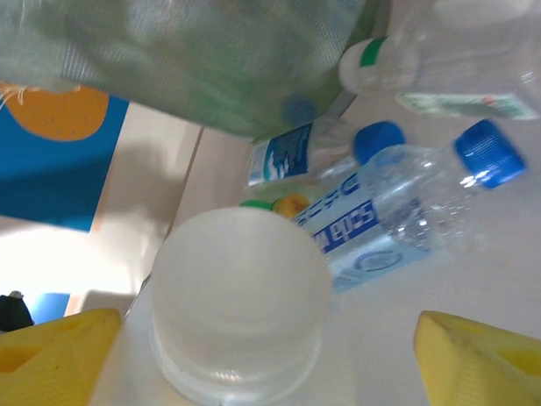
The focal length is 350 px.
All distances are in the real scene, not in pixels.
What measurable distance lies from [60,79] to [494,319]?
1.013ft

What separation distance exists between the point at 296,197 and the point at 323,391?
5.84 inches

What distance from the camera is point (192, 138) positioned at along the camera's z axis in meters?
0.681

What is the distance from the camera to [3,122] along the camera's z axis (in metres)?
0.526

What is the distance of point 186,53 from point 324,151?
0.397ft

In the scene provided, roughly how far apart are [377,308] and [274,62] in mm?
197

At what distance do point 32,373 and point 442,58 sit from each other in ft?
0.695

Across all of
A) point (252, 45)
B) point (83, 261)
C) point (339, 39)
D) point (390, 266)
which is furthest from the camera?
point (83, 261)

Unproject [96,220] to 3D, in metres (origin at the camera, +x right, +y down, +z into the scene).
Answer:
(-0.321, 0.032, 0.628)

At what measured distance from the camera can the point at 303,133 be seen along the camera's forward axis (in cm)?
26.4

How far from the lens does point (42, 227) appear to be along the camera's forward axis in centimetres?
58.6

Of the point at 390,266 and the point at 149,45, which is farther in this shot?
the point at 149,45

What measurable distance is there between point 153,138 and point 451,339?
2.109 ft

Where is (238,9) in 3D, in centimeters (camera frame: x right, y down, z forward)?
(-2.2, -13.2, 23.3)

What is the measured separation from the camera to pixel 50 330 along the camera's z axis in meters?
0.076

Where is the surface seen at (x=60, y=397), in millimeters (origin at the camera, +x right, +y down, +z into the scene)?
(-41, 39, 67)

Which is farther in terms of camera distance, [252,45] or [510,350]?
[252,45]

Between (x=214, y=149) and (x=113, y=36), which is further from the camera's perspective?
(x=214, y=149)

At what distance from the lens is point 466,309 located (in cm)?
19.1

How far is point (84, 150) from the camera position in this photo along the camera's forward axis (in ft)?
1.940

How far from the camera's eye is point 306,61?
0.275 m

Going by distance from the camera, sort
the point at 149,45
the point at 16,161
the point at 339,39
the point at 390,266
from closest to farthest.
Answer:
the point at 390,266 → the point at 149,45 → the point at 339,39 → the point at 16,161

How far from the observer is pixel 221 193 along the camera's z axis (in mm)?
496
